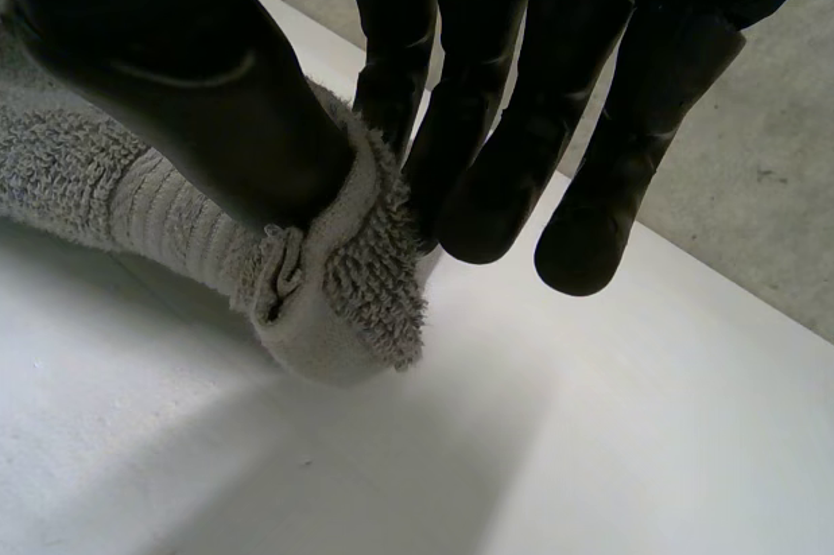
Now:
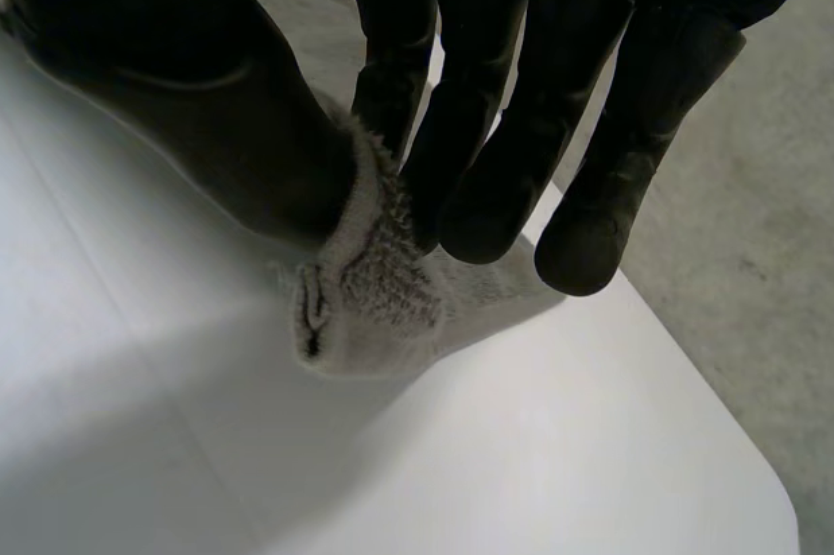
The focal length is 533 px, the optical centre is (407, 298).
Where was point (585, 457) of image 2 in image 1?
[696, 385]
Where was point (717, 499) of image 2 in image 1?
out of view
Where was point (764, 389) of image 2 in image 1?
[829, 290]
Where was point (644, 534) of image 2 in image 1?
[789, 446]
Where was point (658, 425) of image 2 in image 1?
[746, 346]
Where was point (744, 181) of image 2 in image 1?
[730, 96]
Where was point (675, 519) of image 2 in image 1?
[810, 428]
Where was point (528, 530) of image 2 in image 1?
[679, 462]
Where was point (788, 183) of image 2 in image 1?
[775, 83]
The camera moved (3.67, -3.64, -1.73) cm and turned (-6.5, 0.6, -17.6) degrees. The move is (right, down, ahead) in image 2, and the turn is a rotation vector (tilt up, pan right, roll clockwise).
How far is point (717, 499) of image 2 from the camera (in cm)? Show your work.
In image 1: out of view, so can't triangulate
Estimated depth ~ 43.7 cm
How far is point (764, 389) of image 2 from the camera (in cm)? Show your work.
In image 1: (829, 290)
Lens distortion: small
Without the rotation = (829, 290) rotated by (6.5, -0.6, 17.6) degrees = (810, 356)
Shift in x = 810 - 764 = 46 px
Pixels from centre = 810 - 407 = 403 px
Depth = (focal length * move right - pixels from centre * move ahead) / shift = (533 * 3.67 - 403 * (-1.73)) / 46 = (1956.11 - (-697.19)) / 46 = 2653.3 / 46 = 57.7 cm
